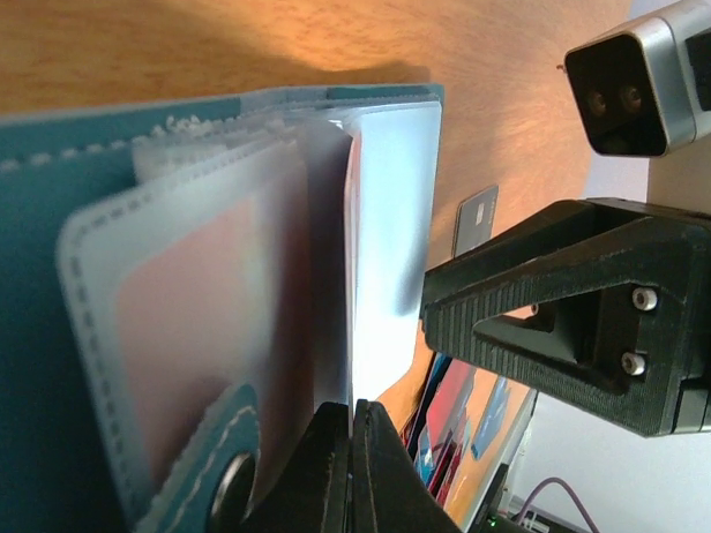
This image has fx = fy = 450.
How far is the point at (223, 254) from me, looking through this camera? Roughly 0.077 m.
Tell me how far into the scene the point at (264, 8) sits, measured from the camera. Estimated at 0.085 m.
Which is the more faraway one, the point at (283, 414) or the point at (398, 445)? The point at (283, 414).
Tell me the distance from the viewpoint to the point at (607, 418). Looks like 0.147 m.
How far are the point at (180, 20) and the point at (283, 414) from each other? 0.079 m
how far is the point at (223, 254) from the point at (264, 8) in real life 0.048 m
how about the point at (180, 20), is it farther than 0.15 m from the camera no
